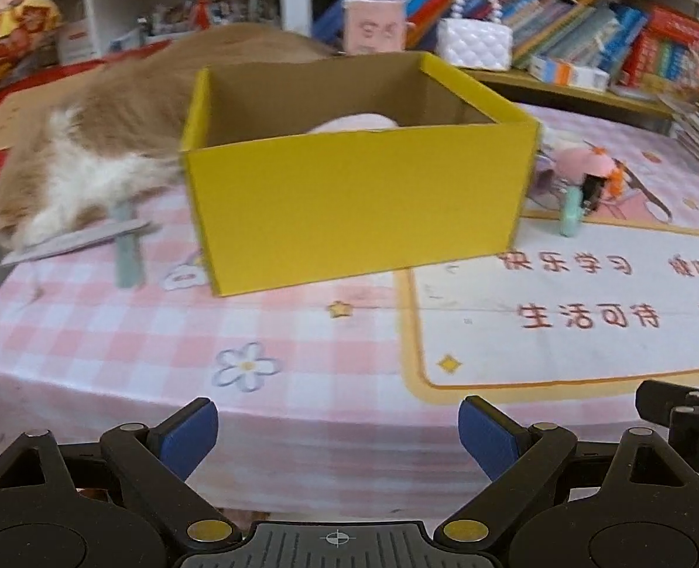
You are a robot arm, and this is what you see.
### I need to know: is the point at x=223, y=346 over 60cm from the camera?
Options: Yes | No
No

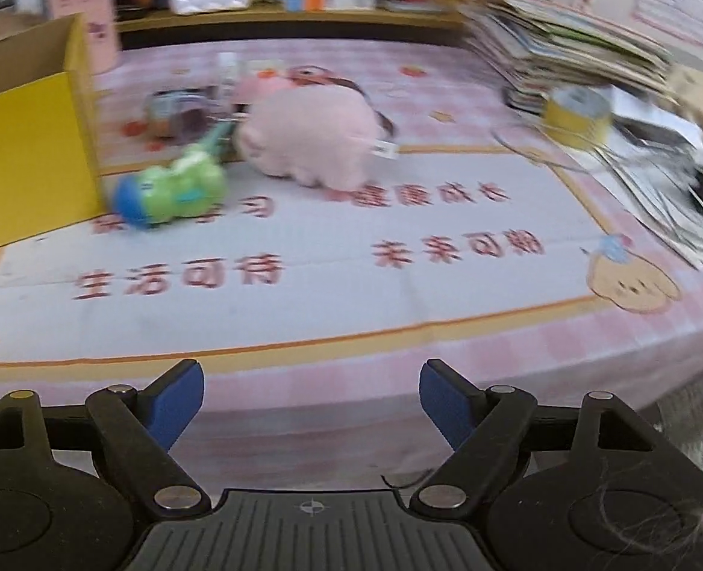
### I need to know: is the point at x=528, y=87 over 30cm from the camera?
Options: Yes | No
Yes

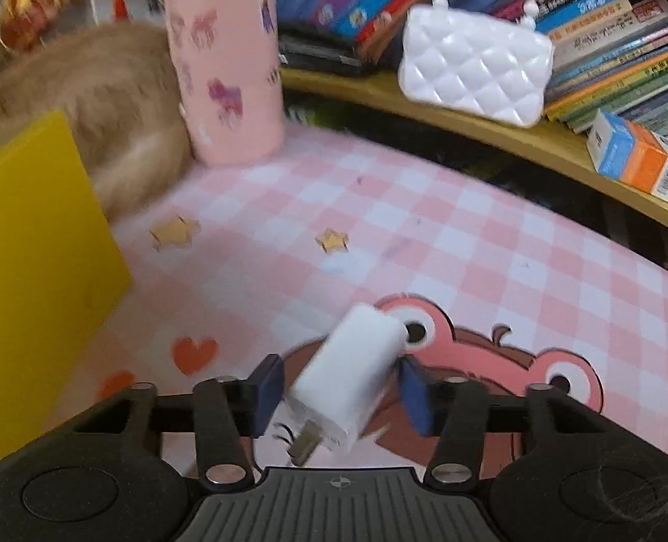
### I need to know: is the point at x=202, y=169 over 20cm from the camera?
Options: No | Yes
Yes

